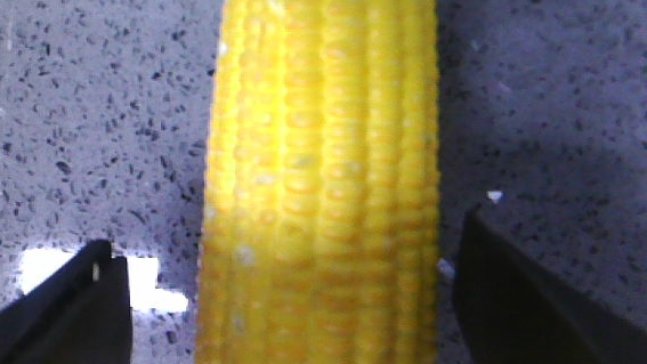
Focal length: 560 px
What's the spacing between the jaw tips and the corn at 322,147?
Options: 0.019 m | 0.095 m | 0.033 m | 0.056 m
0.033 m
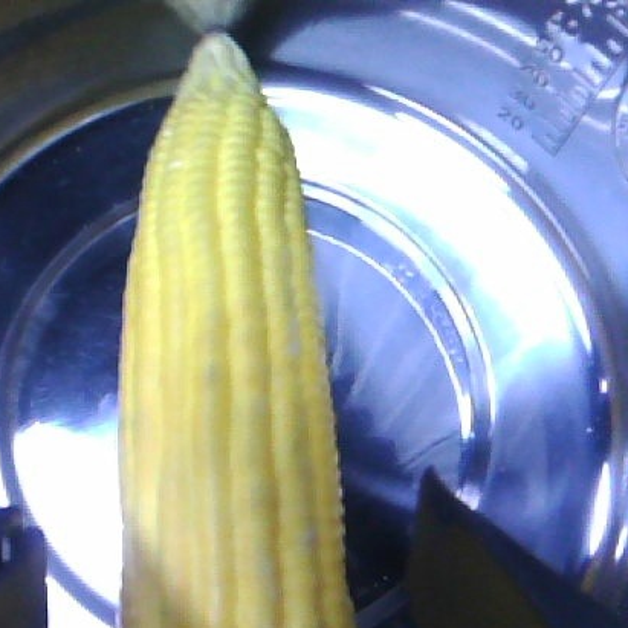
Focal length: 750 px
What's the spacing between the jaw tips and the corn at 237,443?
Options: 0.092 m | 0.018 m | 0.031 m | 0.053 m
0.018 m
